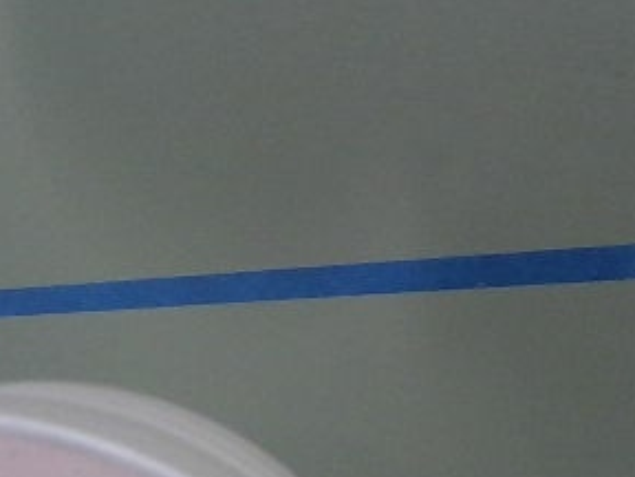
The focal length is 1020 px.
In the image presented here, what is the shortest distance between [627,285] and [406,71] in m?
0.09

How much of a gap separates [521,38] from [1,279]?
0.646 feet

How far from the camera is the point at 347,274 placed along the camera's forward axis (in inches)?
12.29

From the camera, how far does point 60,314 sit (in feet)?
1.15

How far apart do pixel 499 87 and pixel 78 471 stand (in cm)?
16.0

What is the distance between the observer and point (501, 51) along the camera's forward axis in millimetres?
283

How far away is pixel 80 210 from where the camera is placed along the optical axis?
34.1 cm

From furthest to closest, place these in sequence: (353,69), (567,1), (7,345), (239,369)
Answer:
(7,345) > (239,369) > (353,69) > (567,1)

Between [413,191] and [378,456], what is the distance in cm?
8.5

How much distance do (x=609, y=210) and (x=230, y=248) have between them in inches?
4.62

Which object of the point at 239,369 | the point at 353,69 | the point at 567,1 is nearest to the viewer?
the point at 567,1

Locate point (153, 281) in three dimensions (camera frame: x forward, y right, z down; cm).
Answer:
(33.6, -5.4, 1.4)

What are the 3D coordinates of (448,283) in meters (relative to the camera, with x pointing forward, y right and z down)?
(0.302, 0.039, 0.013)

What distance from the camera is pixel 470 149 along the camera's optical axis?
291mm

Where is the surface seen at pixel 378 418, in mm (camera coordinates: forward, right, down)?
(318, 19, 56)

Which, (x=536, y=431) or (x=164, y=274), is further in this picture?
(x=164, y=274)

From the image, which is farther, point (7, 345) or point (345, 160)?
point (7, 345)

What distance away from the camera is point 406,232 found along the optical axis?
0.30 metres

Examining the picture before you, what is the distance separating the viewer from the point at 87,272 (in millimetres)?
345

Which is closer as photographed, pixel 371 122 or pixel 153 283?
pixel 371 122

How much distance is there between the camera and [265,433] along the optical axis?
0.33 metres

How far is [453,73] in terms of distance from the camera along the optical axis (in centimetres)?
28.9
